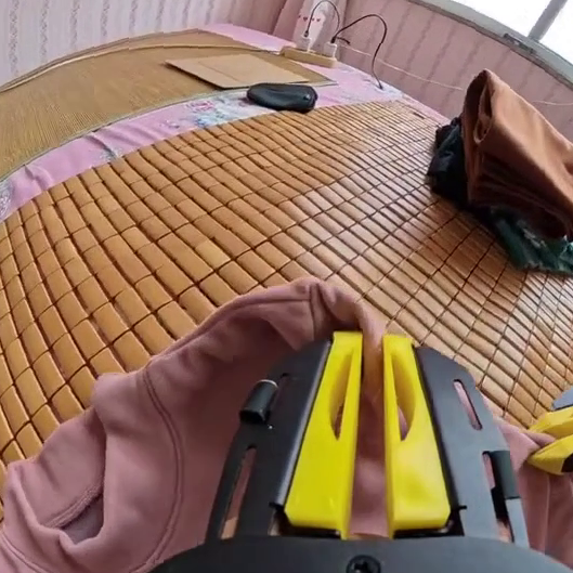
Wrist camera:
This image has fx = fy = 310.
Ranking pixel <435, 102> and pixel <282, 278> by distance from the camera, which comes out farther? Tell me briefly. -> That's pixel <435, 102>.
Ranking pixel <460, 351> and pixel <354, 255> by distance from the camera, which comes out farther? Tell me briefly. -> That's pixel <354, 255>.
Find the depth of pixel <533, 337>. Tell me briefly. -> It's 29.2 cm away.
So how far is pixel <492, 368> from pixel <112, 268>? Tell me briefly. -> roughly 38.9 cm
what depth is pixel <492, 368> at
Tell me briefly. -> I'd estimate 25.6 cm.
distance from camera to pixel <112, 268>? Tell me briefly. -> About 27.5 cm.
